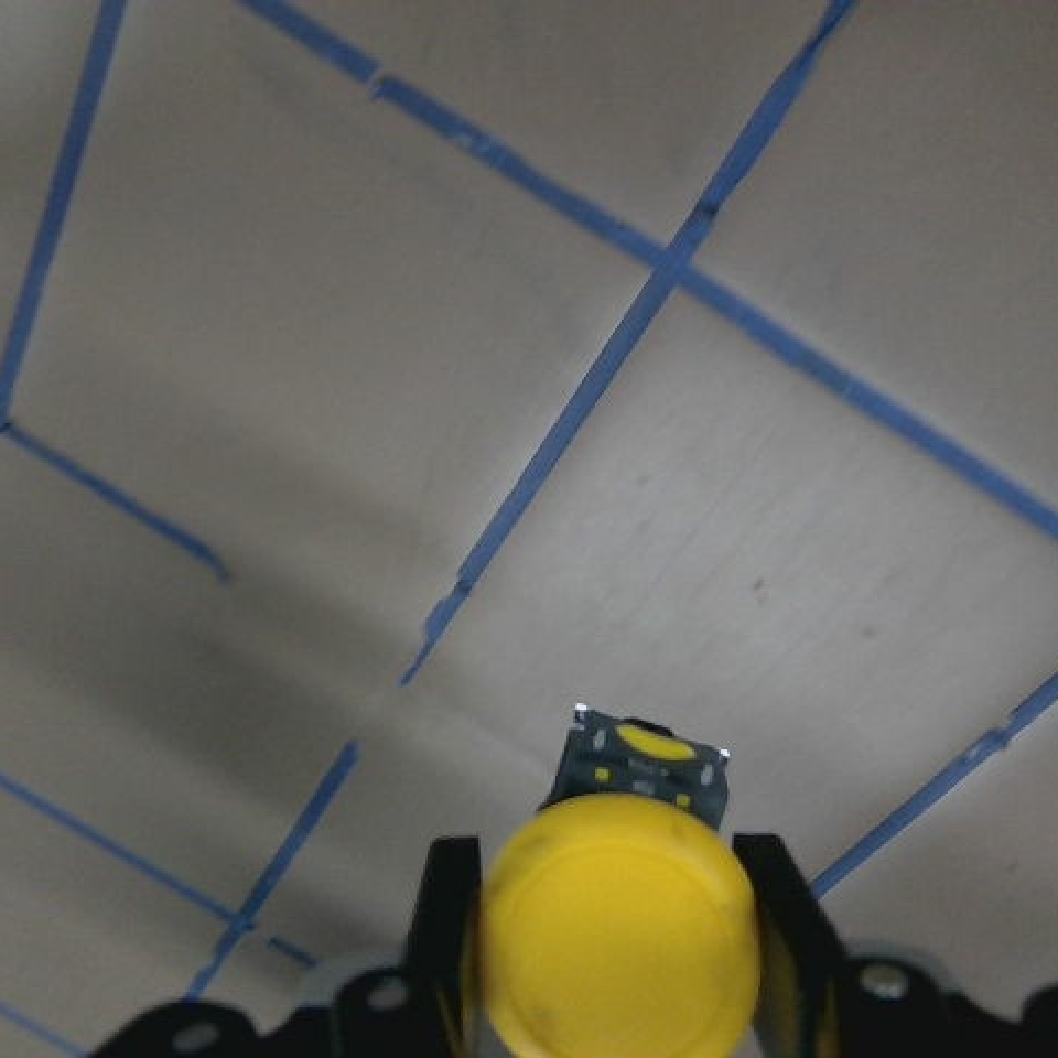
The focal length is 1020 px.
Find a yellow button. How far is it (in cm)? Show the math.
Pixel: (620, 935)
Edge pixels: (481, 925), (754, 925)
Apparent size = 754 - 481 = 273 px
Physical size: about 3.8 cm
Distance = focal length * physical size / apparent size = 1020 * 3.8 / 273 = 14.2 cm
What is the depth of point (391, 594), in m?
0.498
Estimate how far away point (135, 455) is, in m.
0.493
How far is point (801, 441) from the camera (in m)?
0.416
